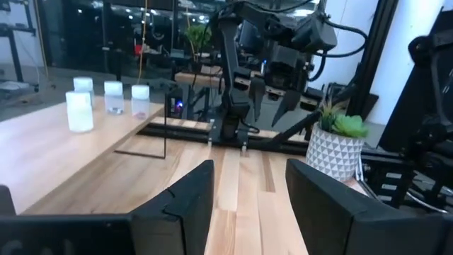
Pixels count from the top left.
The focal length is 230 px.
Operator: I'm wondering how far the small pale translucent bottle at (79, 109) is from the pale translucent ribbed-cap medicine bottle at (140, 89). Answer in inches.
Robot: 4.7 in
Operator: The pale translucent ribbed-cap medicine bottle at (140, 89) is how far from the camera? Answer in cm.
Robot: 44.1 cm
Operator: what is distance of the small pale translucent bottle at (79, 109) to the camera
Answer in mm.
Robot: 349 mm
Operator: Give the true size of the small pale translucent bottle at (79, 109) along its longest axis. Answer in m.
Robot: 0.062 m
